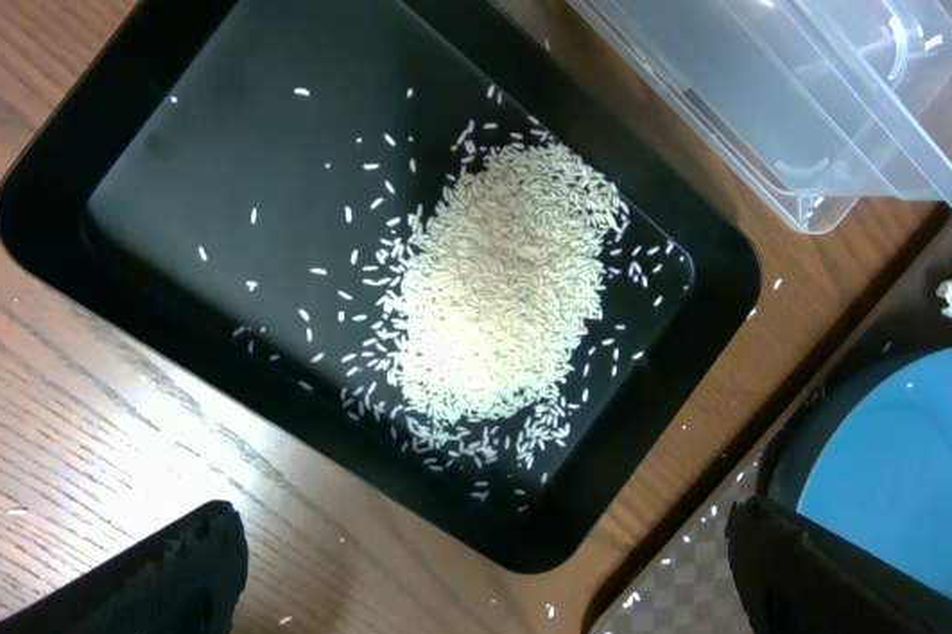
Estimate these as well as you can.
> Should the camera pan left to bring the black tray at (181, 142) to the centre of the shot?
yes
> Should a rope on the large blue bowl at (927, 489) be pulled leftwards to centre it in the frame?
yes
